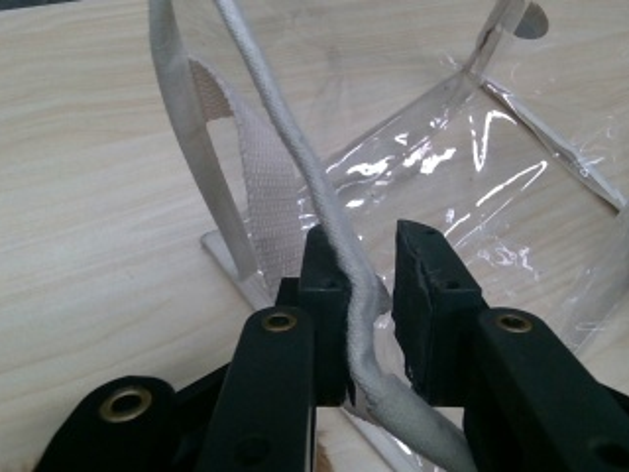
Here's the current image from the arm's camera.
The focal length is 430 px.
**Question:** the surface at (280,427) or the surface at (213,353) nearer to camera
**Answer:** The surface at (280,427)

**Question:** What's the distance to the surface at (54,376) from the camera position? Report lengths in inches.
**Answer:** 8.8 in

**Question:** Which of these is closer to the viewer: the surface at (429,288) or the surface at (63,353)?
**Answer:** The surface at (429,288)

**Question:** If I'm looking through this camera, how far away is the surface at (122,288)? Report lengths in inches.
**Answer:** 9.6 in

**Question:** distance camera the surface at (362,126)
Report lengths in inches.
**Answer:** 11.9 in

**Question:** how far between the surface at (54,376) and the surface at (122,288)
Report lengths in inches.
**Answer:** 2.1 in

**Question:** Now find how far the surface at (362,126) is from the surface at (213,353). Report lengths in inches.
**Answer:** 7.1 in

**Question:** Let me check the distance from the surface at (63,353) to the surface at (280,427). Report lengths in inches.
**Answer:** 8.7 in

